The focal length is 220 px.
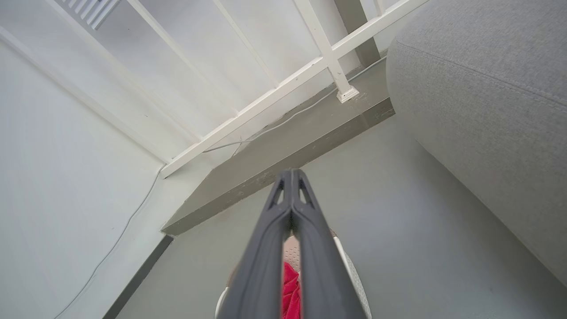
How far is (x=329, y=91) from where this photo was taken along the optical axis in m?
0.942

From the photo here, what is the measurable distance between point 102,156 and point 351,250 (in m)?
0.942

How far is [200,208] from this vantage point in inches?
36.70

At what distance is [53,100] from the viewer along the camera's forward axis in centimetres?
71.5

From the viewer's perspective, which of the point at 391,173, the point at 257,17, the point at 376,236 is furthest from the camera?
the point at 257,17

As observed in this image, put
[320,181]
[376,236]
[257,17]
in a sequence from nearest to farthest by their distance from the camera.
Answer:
1. [376,236]
2. [320,181]
3. [257,17]

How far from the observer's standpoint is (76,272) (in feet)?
2.658

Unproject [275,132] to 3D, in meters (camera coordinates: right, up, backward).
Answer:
(-0.033, 0.115, -0.980)

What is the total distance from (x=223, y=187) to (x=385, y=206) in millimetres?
637

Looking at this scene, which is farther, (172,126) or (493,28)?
(172,126)

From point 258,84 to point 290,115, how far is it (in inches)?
8.14

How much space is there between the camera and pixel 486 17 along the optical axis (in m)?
0.258

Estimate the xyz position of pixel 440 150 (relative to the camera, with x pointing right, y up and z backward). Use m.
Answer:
(0.279, 0.013, -0.381)

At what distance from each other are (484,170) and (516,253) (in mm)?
195

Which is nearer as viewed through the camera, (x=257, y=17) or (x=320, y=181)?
(x=320, y=181)

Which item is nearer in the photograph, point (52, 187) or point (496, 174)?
point (496, 174)

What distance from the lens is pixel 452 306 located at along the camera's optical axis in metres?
0.347

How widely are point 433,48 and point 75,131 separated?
1.077 m

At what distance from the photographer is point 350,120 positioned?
2.374 ft

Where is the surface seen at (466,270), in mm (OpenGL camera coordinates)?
(322, -198, -368)

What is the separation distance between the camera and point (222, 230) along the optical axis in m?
0.857

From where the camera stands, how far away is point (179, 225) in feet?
3.233

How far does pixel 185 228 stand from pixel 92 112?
60.0 centimetres
